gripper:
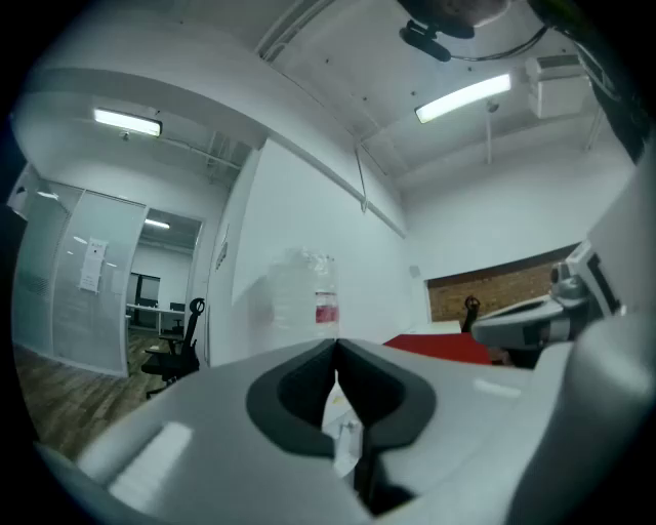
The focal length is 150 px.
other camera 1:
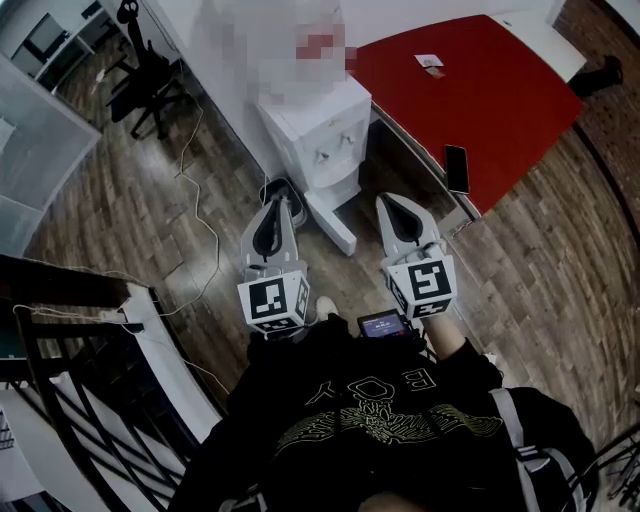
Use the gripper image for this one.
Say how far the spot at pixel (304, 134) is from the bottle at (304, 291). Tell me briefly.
1.18 m

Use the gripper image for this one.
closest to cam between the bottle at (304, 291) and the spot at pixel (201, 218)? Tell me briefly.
The bottle at (304, 291) is nearer.

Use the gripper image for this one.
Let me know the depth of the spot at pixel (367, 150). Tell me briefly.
1.85 m from the camera.

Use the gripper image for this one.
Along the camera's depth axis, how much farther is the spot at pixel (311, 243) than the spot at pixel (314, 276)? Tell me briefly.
Just about 0.39 m.

